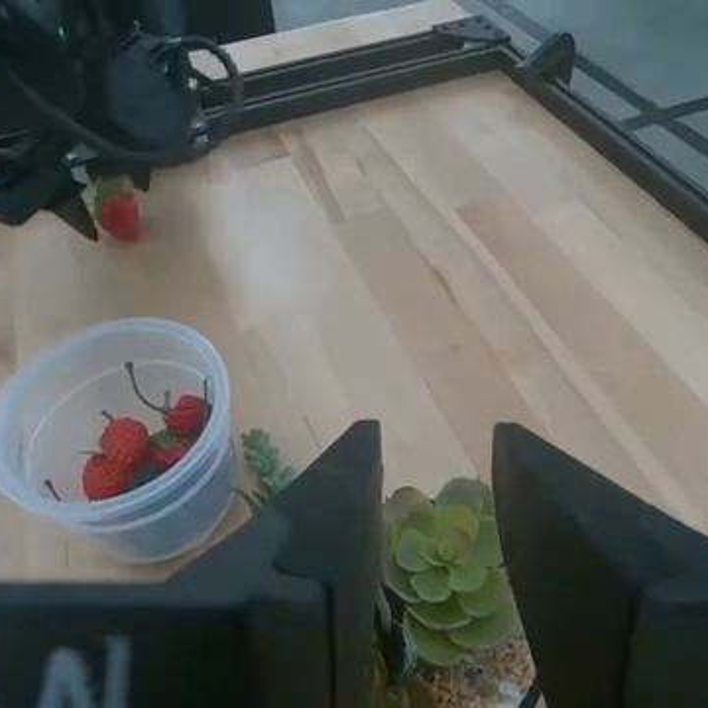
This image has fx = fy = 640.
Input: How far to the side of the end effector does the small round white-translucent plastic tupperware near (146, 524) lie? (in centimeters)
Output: Left 11.1 centimetres.
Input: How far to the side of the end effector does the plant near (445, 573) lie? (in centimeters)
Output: Right 1.2 centimetres.
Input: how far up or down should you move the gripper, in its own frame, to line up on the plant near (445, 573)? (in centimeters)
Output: Down 10.2 centimetres.
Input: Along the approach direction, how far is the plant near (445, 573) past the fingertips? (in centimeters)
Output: 9.5 centimetres.
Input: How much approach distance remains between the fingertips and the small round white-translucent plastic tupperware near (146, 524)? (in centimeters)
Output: 12.9 centimetres.
